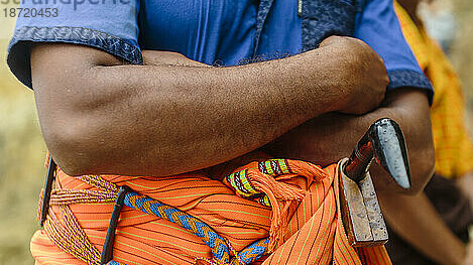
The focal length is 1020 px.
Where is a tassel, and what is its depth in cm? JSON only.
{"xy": [276, 203], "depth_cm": 93.5}
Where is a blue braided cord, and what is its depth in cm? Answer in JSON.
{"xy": [199, 232], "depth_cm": 94.8}
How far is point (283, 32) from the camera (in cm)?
102.8
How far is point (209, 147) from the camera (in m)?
0.908
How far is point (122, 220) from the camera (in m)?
0.967
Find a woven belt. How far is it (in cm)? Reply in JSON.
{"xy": [157, 210], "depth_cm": 95.5}
